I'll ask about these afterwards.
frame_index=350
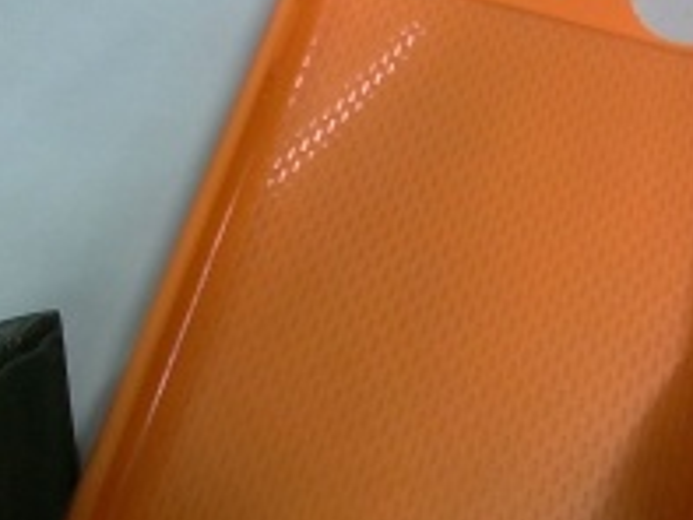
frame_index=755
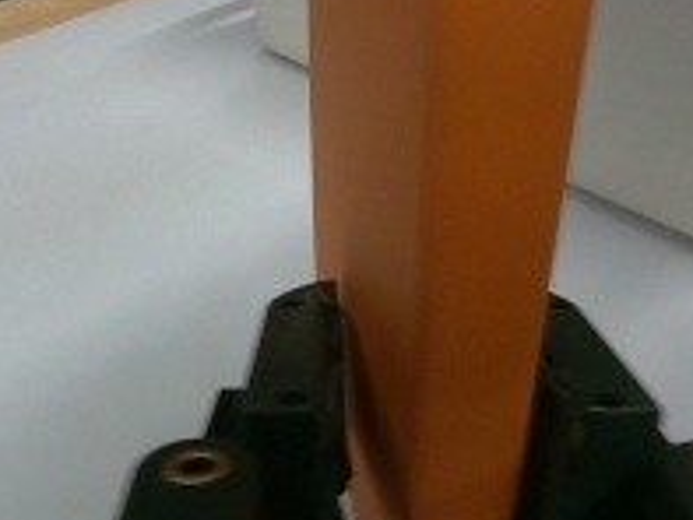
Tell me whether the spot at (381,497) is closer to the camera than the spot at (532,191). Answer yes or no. no
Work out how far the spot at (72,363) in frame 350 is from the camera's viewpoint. I'd say 10.2 cm.
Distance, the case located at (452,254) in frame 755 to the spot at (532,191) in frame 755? approx 0.9 cm
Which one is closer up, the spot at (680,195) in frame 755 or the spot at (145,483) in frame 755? The nearer one is the spot at (145,483) in frame 755.
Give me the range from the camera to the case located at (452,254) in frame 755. Around 6.8 cm.
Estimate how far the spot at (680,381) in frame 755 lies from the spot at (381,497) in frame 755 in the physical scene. About 17.0 cm.
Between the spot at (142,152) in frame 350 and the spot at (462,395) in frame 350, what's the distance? It's about 5.9 cm.
